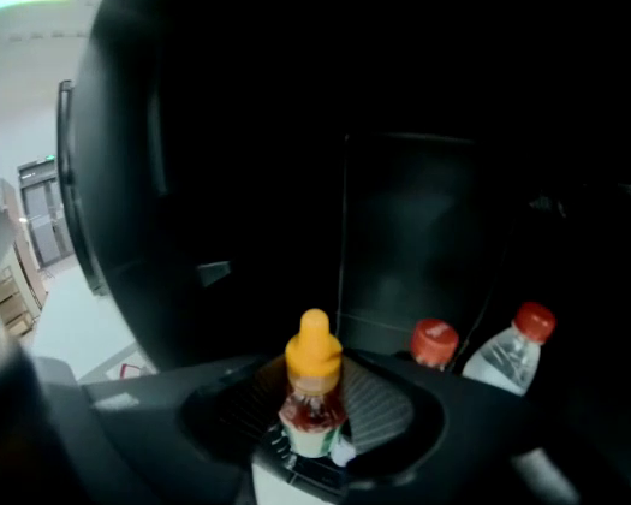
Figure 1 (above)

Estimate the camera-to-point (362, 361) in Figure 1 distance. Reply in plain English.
About 3.3 inches.

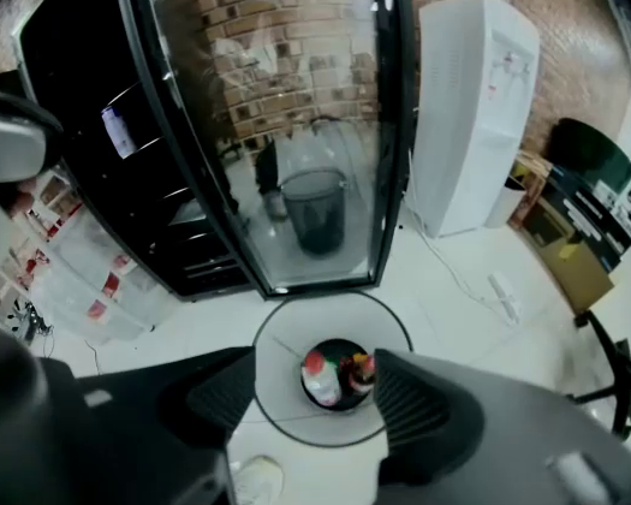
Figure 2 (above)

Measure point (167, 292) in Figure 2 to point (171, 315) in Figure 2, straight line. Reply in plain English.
Straight line: 5.5 inches.

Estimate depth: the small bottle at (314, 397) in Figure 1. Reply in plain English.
I'd estimate 3.6 inches.

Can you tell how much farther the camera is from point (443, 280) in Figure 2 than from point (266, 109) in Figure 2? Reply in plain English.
By about 12.5 inches.

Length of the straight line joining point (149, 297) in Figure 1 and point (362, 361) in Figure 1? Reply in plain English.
Best guess: 4.7 inches.

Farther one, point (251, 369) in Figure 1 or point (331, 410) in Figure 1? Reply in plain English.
Point (331, 410) in Figure 1 is further.

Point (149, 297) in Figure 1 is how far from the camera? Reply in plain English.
3.0 inches, roughly.

